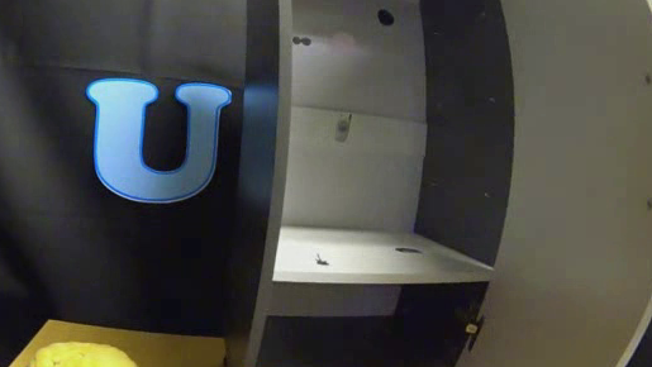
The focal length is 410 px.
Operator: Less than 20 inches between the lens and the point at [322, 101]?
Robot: No.
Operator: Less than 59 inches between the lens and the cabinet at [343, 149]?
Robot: Yes.
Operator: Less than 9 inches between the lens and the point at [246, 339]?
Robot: No.
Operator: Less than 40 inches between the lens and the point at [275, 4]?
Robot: Yes.
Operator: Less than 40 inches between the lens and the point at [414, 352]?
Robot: Yes.
